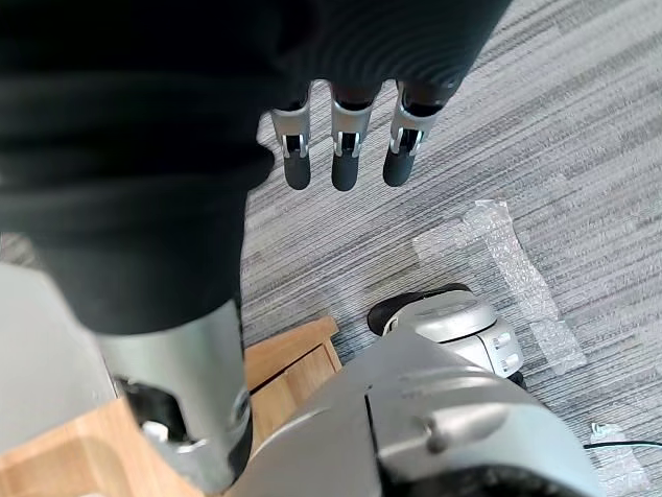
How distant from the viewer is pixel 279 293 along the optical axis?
0.683m

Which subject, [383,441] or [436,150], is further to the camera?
[436,150]

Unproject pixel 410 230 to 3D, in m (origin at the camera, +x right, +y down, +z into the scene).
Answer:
(0.158, -0.036, 0.629)

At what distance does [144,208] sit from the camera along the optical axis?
0.049 metres

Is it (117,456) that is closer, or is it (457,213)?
(117,456)

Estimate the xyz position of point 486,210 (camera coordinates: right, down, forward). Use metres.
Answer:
(0.290, -0.071, 0.602)

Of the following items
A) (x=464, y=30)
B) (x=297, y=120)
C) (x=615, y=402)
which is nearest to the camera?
(x=464, y=30)

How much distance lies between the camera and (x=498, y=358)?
0.284m

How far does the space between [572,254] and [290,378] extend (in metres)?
0.537

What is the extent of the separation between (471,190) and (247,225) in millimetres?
464

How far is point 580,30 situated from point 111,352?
816 mm

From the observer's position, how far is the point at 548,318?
1.888 feet

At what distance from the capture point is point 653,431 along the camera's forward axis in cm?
53.5

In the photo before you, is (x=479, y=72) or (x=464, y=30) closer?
(x=464, y=30)

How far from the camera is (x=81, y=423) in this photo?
0.213 metres

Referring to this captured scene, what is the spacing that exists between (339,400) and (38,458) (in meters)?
0.258

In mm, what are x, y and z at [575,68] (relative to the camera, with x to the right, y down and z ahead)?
(433, -319, 576)

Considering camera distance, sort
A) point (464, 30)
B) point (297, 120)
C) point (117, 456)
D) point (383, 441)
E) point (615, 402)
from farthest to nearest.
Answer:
1. point (615, 402)
2. point (117, 456)
3. point (297, 120)
4. point (383, 441)
5. point (464, 30)

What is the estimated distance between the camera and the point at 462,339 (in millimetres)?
286

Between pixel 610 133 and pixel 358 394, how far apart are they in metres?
0.689

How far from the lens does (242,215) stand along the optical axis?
0.212 ft

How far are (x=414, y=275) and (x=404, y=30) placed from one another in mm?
593

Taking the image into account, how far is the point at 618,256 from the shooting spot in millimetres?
555
